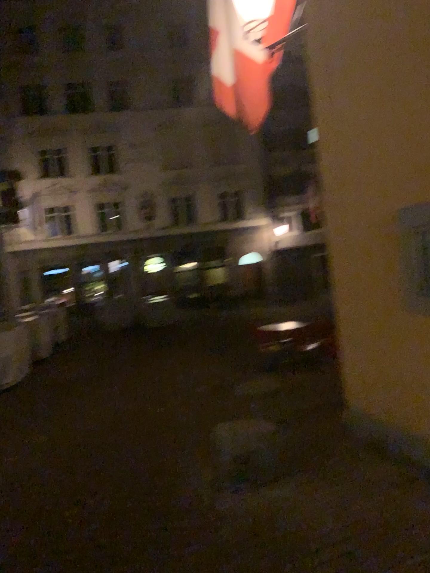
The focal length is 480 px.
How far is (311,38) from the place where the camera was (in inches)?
155

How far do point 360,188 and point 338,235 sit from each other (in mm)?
490

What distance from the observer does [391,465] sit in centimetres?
342

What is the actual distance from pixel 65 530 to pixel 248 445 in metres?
1.38

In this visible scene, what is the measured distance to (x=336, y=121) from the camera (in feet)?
12.3

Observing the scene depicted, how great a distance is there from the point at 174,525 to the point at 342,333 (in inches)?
78.3

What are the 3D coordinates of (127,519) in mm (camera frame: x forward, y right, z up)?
(3150, -569, -1578)

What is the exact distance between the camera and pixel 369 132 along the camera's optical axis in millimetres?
3367

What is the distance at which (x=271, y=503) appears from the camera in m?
3.15

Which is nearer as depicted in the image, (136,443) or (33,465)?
(33,465)

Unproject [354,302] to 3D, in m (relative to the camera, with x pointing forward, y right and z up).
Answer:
(3.81, 1.12, -0.18)

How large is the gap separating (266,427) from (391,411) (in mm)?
945

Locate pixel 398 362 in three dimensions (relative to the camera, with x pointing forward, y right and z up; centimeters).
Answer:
(343, 133, -59)

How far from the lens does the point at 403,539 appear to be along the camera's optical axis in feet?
8.41

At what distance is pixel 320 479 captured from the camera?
340 cm

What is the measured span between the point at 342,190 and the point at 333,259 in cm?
59

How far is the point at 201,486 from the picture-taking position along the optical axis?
11.8 feet

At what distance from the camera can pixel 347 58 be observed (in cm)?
351

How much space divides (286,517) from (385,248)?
1.91 metres
